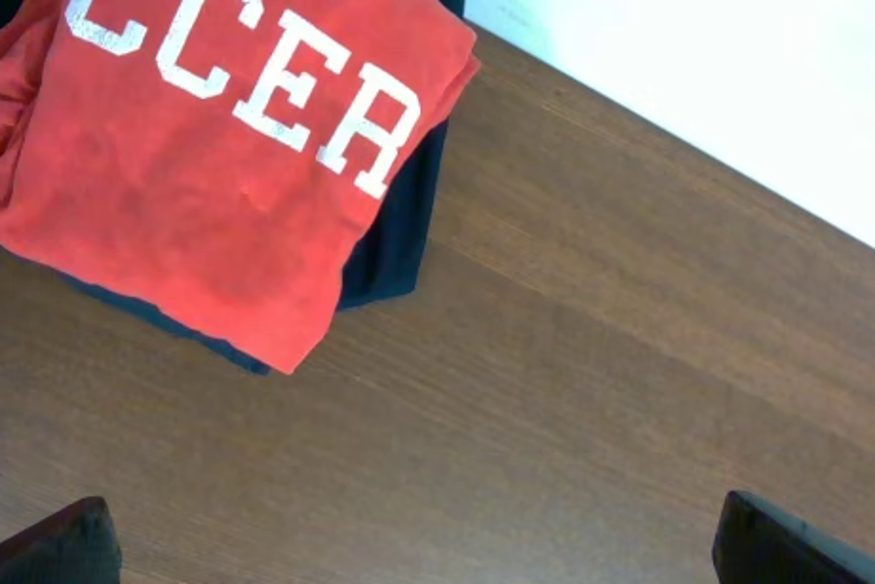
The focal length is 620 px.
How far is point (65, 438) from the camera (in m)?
0.343
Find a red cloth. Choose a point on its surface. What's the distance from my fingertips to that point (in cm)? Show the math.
Where the fingertips would meet: pixel (416, 528), depth ≈ 9.5 cm
Red cloth: pixel (109, 172), depth ≈ 25.6 cm
Forward = object depth - fingertip depth = 25.6 - 9.5 = 16.1 cm
Right of the fingertips ≈ -12.9 cm
Down from the fingertips ≈ -9.1 cm
Distance = √(forward² + right² + down²) = √(16.1² + (-12.9)² + (-9.1)²) = 22.5 cm
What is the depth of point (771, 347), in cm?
45.4
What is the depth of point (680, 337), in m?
0.437
